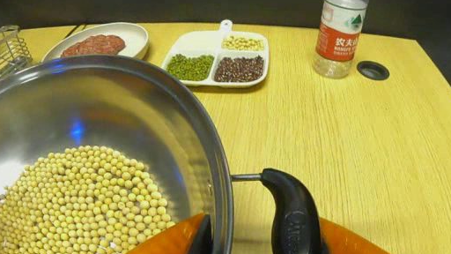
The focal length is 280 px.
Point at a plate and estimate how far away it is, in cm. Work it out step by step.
Position in the image: (200, 43)
Edge pixels: (166, 54), (269, 54)
Size in pixels = 269 - 166 = 103 px
Physical size ~ 16.6 cm
Distance from the camera = focal length * physical size / size in pixels = 280 * 16.6 / 103 = 45.1 cm
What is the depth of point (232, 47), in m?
0.454
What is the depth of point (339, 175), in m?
0.275
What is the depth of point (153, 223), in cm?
17.1
